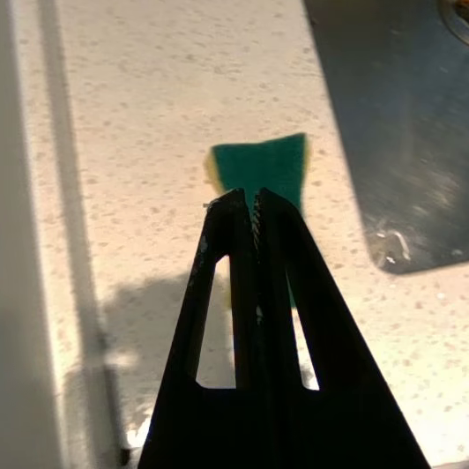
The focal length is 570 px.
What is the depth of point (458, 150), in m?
0.553
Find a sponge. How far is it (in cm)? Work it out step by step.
Pixel: (263, 168)
Edges: (209, 179), (305, 171)
Apparent size = √((305 − 209)² + (179 − 171)²) = 96 px
True size ≈ 5.4 cm
Depth = focal length × true size ÷ apparent size = 570 × 5.4 ÷ 96 = 32.1 cm
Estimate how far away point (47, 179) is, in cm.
29.7
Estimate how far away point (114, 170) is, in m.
0.341
